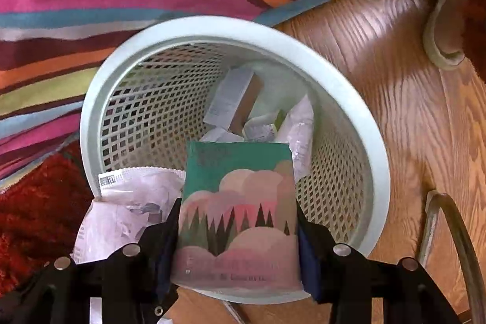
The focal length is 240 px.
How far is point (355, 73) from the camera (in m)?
0.301
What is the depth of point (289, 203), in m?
0.098
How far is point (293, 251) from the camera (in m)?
0.087
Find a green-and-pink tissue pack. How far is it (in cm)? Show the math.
Location: (238, 199)
Edge pixels: (178, 222), (297, 222)
Apparent size = 297 − 178 = 119 px
True size ≈ 4.9 cm
Distance = focal length × true size / apparent size = 240 × 4.9 / 119 = 9.9 cm
